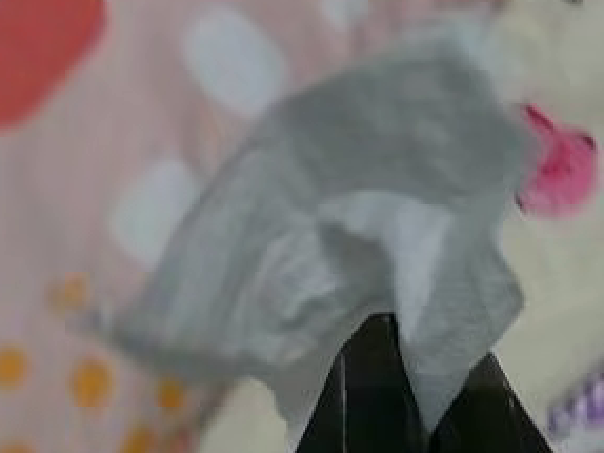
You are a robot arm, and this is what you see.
depth from camera for point [537, 199]

15.9 in

What depth would a depth sensor at the camera report for the crumpled white tissue located at [335, 228]?

4.5 in

